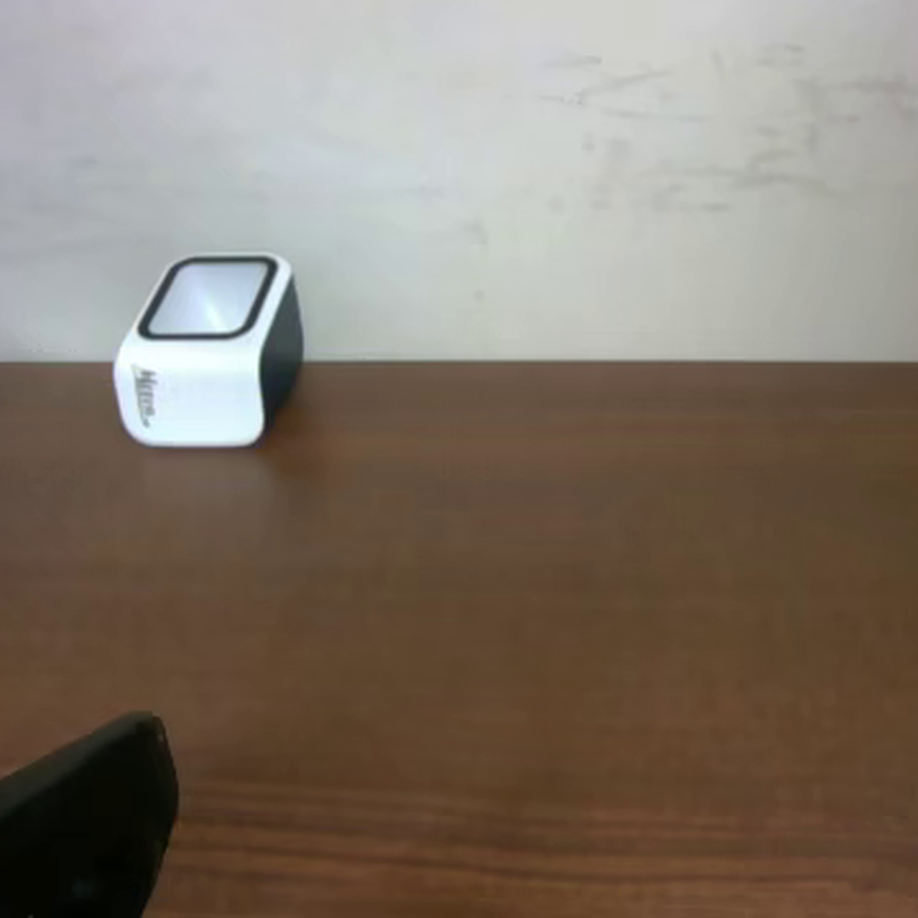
Query: I'm curious how wide the white barcode scanner at [210, 355] is. Give it in centimetres. Answer in JSON.
Result: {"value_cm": 11.3}
Query: Checking: how far is the white barcode scanner at [210, 355] from my camera right now (centimetres)? Answer in JSON.
Result: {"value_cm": 49.4}
